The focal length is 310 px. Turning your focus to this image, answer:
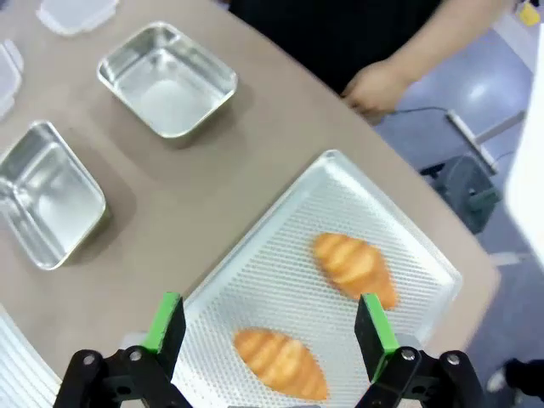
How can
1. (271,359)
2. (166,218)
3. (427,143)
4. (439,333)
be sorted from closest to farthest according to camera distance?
(271,359) → (166,218) → (439,333) → (427,143)

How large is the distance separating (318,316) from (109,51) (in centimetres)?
52.6

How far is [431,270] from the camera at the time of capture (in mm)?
431

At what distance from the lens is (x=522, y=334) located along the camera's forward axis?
4.692ft

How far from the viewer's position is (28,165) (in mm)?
348

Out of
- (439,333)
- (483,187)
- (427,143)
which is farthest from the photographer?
(427,143)

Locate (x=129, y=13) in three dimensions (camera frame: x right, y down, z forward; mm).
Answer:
(-260, -357, 433)

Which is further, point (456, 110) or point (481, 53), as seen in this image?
point (481, 53)

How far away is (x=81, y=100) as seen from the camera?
39.1 centimetres

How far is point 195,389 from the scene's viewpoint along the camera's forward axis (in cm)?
34.4

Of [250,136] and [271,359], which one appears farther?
[250,136]

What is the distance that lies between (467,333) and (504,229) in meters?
1.57

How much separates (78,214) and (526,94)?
3.09 m

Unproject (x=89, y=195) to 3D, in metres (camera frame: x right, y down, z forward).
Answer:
(-0.249, -0.019, 0.367)

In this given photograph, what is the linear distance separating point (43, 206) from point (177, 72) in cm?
28.2

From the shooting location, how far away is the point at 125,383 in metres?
0.08

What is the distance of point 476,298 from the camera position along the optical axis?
0.44m

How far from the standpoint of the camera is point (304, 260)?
15.82 inches

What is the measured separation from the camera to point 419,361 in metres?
0.09

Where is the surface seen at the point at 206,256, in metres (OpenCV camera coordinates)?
(-0.084, 0.059, 0.383)

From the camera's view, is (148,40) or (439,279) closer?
(148,40)

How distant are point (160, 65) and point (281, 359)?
0.45 metres

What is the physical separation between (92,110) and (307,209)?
0.35 metres
